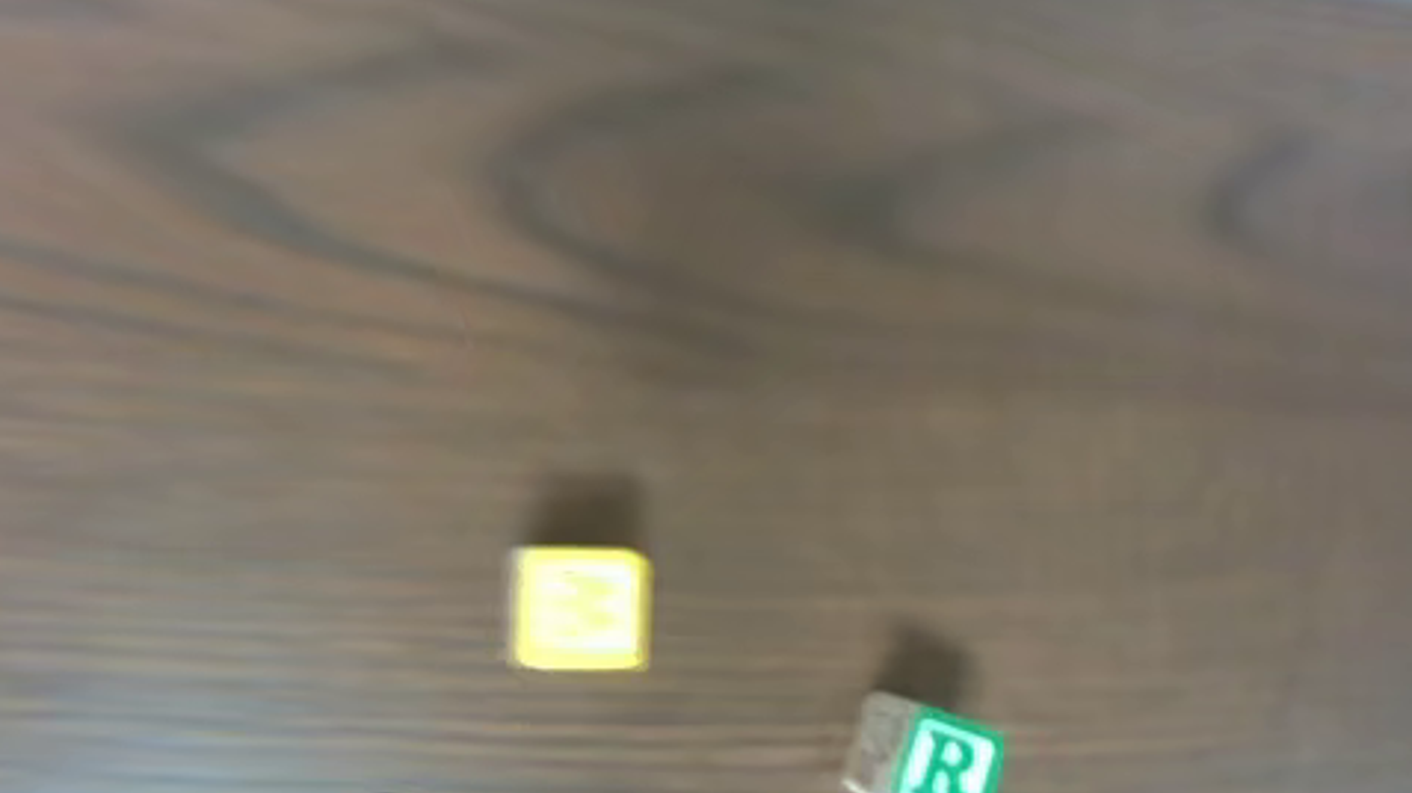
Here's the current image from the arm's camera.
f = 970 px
estimated width of the yellowish cube: 34 mm
